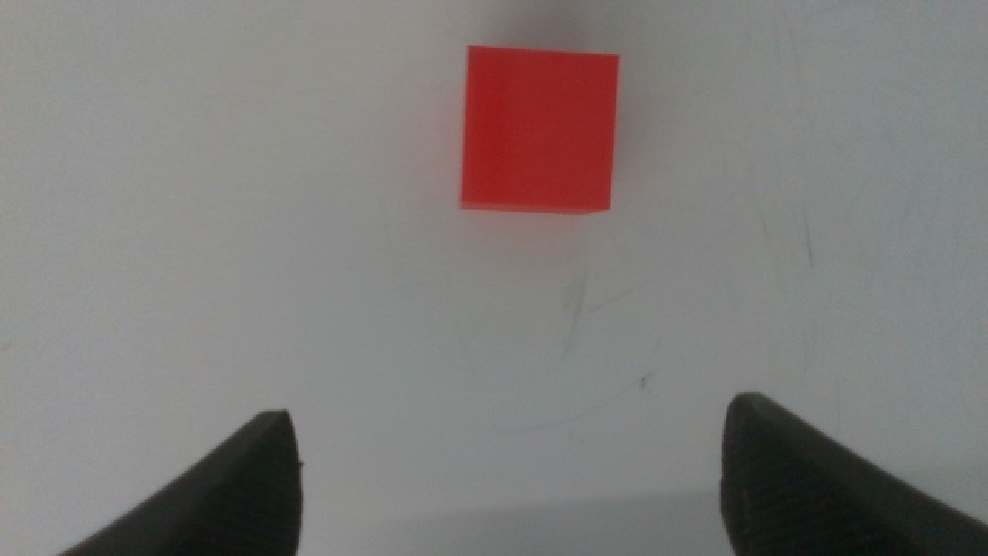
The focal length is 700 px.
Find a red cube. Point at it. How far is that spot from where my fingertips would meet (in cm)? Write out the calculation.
Where the fingertips would meet: at (523, 449), depth ≈ 11.9 cm
Red cube: at (541, 93), depth ≈ 21.5 cm
Forward = object depth - fingertip depth = 21.5 - 11.9 = 9.6 cm
Right of the fingertips ≈ 0.8 cm
Down from the fingertips ≈ -8.6 cm
Total distance = √(forward² + right² + down²) = √(9.6² + 0.8² + (-8.6)²) = 12.9 cm
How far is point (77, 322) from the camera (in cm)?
26.3
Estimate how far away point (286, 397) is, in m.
0.27
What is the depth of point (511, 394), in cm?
27.6
